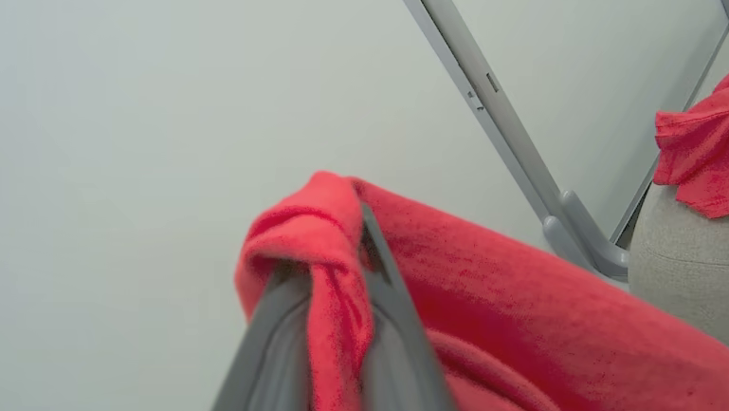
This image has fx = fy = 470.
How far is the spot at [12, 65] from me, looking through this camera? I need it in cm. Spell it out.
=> Thirty-eight centimetres.
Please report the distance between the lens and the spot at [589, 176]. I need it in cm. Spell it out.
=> Ninety centimetres.
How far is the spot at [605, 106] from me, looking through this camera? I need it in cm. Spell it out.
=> Ninety-four centimetres.
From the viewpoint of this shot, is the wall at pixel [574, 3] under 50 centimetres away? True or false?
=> False.
